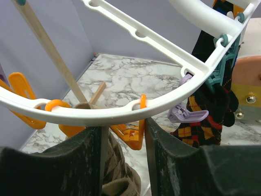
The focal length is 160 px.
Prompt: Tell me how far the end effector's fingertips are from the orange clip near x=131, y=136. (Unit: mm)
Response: 17 mm

